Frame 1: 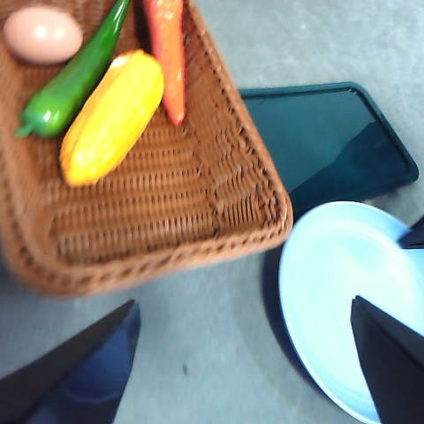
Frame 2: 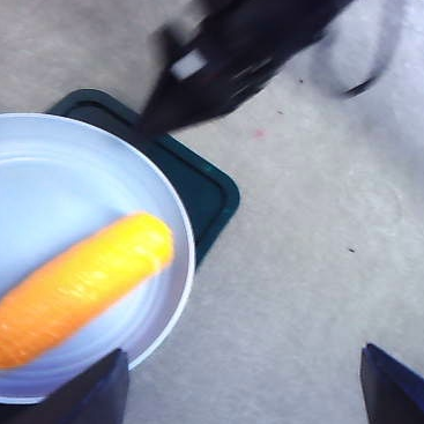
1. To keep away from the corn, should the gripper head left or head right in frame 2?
Right
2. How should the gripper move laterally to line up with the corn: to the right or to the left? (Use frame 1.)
Left
